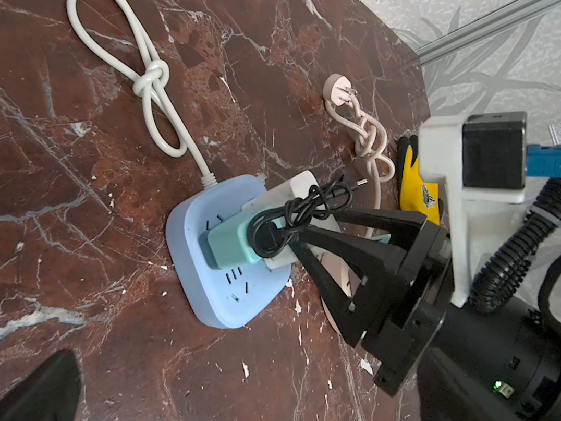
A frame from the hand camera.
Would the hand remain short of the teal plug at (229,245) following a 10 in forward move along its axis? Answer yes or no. No
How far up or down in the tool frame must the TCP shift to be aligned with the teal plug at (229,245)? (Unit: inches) 2.5 in down
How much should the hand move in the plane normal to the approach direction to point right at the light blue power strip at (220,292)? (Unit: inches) 0.7 in to the left / 4.0 in down
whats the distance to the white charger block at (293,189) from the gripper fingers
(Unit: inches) 6.2 in
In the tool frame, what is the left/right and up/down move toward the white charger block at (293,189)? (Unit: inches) 1.3 in to the right / 1.3 in down
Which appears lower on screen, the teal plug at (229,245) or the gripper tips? The gripper tips
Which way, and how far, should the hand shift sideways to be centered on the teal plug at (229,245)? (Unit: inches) 0.5 in to the left
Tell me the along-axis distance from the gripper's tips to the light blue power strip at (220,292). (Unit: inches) 5.0 in
